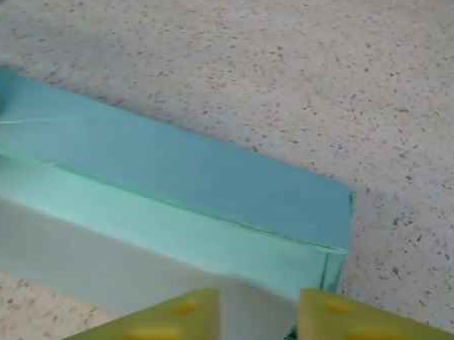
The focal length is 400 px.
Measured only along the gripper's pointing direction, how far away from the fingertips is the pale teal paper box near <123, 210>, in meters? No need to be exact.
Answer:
0.03 m.
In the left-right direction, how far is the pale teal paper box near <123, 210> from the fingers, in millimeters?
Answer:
39 mm to the left.
